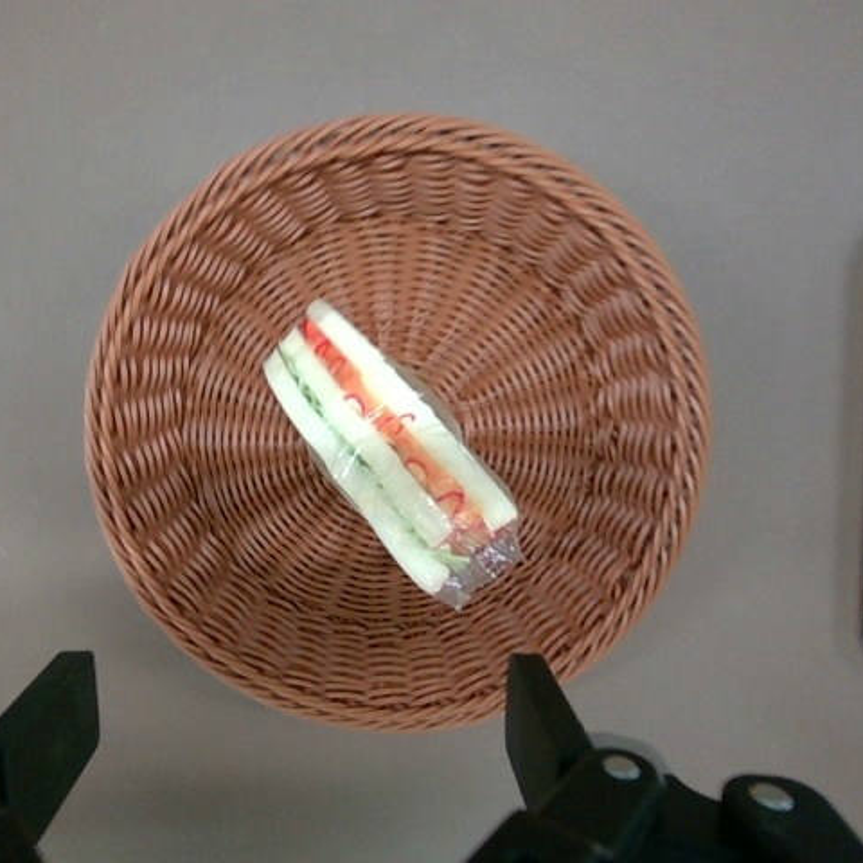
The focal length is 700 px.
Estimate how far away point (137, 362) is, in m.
0.335
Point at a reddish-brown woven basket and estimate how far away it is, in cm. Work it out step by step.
Location: (495, 270)
Edges: (87, 422), (707, 422)
Apparent size = 707 − 87 = 620 px
Real size ≈ 28.7 cm
Depth = focal length × real size ÷ apparent size = 700 × 28.7 ÷ 620 = 32.4 cm
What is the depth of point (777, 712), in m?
0.403
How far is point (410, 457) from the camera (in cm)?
27.6
